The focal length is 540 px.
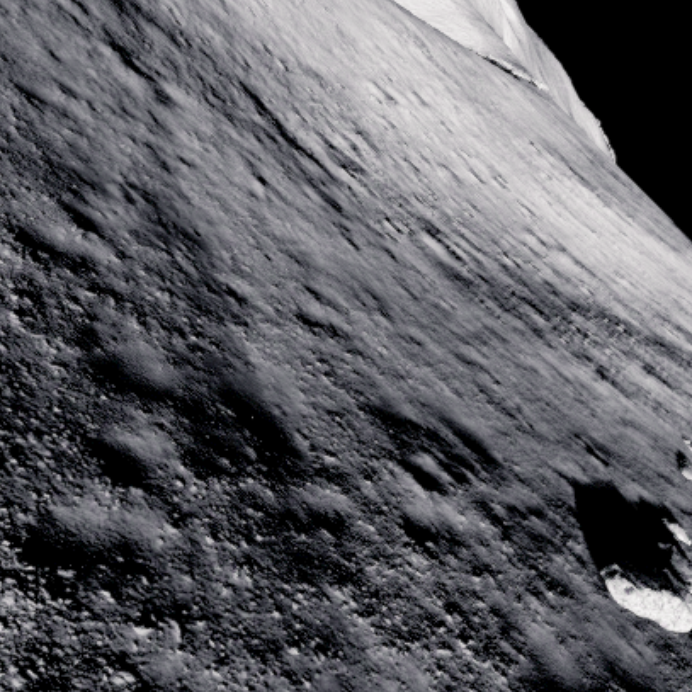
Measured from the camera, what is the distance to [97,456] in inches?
200

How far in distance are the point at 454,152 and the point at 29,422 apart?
2416 centimetres

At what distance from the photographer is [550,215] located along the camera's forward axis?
2678cm

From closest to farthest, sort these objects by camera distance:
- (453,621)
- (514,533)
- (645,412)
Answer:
(453,621) → (514,533) → (645,412)

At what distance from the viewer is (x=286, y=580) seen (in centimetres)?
518

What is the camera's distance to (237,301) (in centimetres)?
868

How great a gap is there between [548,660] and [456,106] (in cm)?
2972

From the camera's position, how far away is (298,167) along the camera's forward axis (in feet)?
49.6

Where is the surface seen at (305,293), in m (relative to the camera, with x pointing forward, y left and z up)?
(10.16, 0.72, 0.94)

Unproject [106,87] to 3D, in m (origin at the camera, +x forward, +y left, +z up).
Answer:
(11.53, 4.79, 5.16)

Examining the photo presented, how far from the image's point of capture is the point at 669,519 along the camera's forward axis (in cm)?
1091

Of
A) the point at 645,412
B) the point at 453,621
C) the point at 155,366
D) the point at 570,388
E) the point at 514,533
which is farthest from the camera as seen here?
the point at 645,412

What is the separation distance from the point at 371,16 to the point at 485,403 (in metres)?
28.0

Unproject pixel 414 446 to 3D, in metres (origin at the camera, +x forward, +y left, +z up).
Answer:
(8.21, -1.06, -1.55)

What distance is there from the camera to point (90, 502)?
4686mm

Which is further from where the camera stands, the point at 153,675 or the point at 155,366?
the point at 155,366

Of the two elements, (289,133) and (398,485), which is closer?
(398,485)

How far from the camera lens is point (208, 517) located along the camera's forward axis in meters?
5.25

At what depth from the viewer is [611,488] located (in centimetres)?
1070

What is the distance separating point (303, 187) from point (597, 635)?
38.1 feet

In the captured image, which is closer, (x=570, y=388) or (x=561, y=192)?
(x=570, y=388)

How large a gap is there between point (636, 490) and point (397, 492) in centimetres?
701

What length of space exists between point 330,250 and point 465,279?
5.39m
